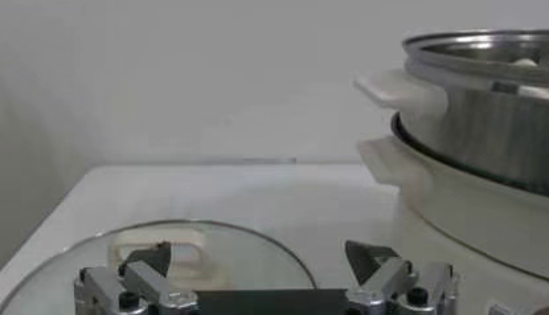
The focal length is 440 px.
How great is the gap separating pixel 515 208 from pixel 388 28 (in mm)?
430

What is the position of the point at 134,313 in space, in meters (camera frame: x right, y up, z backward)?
(-0.049, -0.054, -0.148)

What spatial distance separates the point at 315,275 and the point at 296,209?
0.453 feet

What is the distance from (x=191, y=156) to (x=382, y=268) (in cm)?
55.2

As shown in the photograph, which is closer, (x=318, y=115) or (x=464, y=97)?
(x=464, y=97)

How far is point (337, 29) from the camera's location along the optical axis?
64.4cm

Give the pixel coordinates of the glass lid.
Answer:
[46, 295]

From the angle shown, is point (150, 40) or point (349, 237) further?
point (150, 40)

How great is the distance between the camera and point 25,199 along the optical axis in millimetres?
716

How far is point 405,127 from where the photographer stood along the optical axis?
372 millimetres

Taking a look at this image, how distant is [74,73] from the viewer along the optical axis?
2.121 ft

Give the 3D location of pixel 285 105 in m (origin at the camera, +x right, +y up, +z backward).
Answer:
(0.015, 0.082, -0.681)

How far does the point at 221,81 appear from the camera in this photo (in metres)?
0.663

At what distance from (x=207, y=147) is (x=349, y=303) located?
55.8cm

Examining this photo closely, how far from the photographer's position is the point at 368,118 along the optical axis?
695 millimetres

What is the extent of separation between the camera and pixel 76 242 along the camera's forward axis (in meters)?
0.475

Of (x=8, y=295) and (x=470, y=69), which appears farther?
(x=8, y=295)

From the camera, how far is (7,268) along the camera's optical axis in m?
0.432
